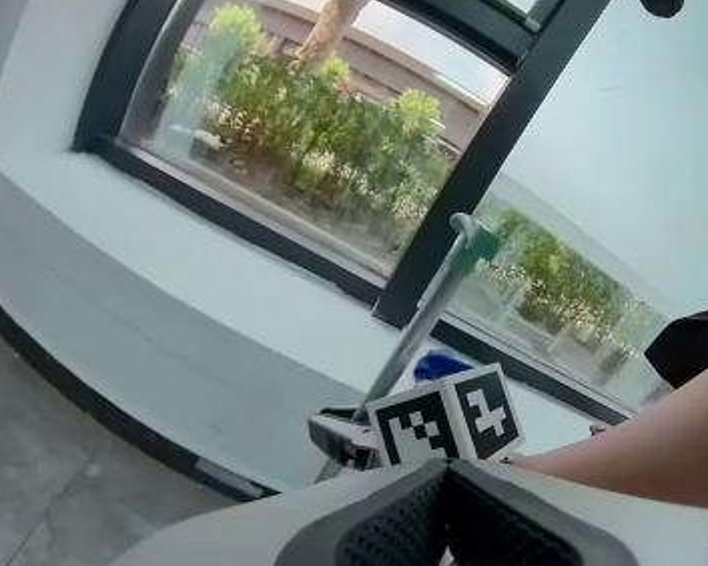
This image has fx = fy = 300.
(1) I want to know how far the spot at (382, 221) is from the spot at (335, 426). [cm]
Solution: 54.6 centimeters
(2) What's the length of the vector from the spot at (516, 366) to the spot at (686, 370) (cm)?
Solution: 40.9 centimeters
(3) Find the real distance, not the image one, between the spot at (297, 414) and the spot at (482, 239). [cm]
Solution: 38.3 centimeters
(4) Could you estimate how far the spot at (297, 414) is from the camera (cm)?
Solution: 44.7 centimeters
(5) Which one is farther, camera-wise: the spot at (299, 344) or the spot at (516, 366)?
Solution: the spot at (516, 366)
(6) What depth would a depth sensor at the camera report for the spot at (686, 370) (cm)?
Solution: 28.3 centimeters
(7) Of the two, the spot at (482, 239) and the spot at (335, 426), which one is farther back?
Solution: the spot at (335, 426)
